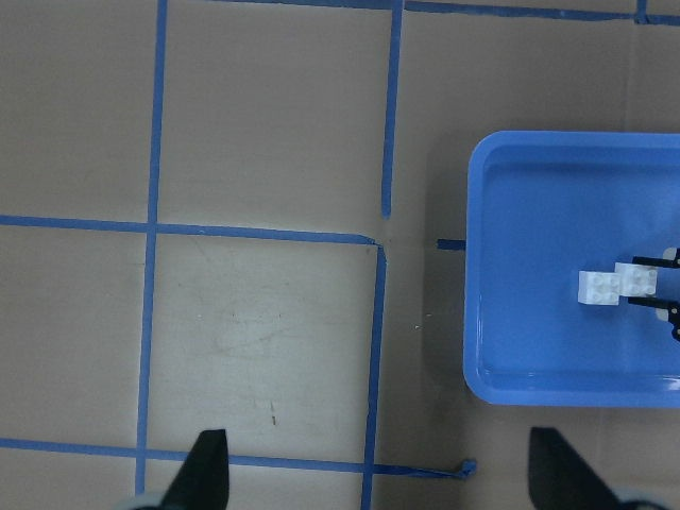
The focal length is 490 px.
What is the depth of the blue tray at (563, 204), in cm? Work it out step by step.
Real size ≈ 26.5 cm
Edge pixels: (572, 133), (572, 405)
Size in pixels = 405 - 133 = 272 px
Distance from the camera = focal length · real size / size in pixels = 490 · 26.5 / 272 = 47.7 cm
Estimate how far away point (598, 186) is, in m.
0.503
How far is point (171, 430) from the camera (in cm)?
52.4
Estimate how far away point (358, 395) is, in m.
0.518
